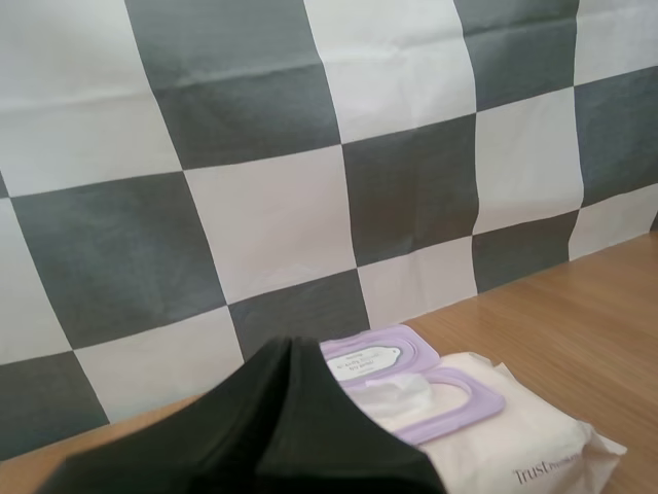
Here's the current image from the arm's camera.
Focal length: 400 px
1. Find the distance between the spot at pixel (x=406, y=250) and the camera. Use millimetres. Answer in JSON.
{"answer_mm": 479}
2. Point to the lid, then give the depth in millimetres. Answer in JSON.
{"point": [377, 355], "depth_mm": 318}
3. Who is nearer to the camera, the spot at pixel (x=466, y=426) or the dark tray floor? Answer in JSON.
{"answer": null}
